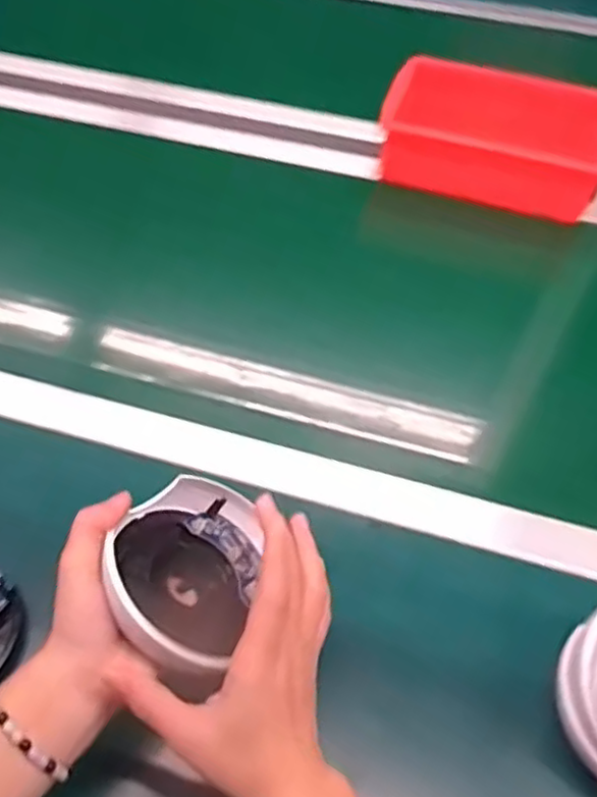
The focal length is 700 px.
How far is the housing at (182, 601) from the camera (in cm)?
44.2
